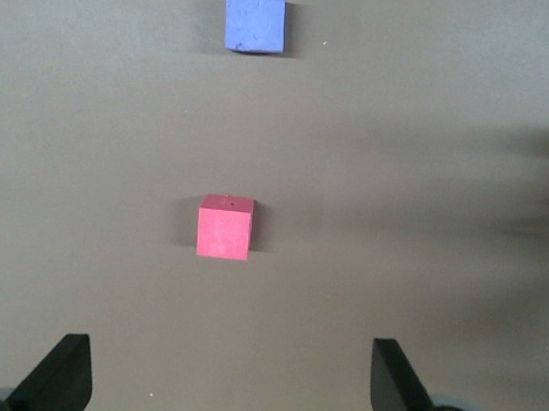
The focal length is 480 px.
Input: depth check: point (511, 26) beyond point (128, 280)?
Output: no
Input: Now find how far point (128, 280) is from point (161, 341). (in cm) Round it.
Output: 10
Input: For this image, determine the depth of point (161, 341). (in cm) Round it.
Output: 66
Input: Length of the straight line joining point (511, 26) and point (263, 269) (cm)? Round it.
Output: 42
